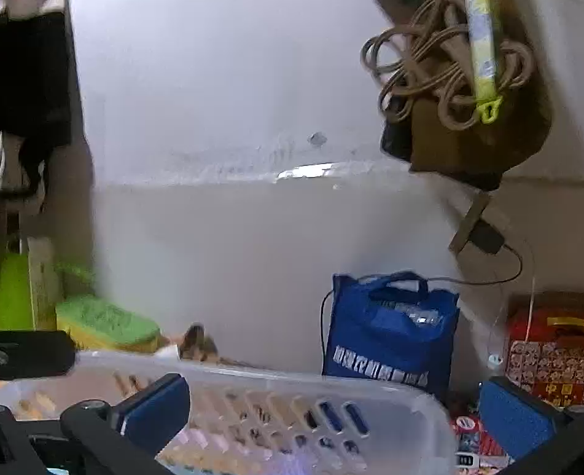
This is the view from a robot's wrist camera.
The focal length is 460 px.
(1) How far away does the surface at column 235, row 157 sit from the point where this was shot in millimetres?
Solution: 1007
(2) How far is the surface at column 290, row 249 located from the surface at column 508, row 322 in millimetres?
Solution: 493
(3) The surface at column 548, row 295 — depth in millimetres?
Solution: 834
